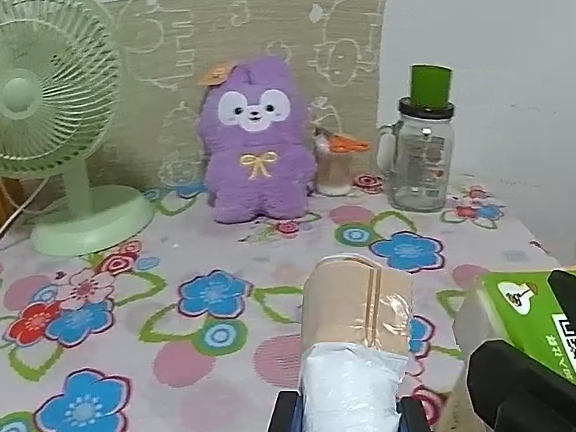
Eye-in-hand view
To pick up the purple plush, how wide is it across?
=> Roughly 12.6 cm.
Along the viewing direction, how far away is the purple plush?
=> Roughly 57.2 cm.
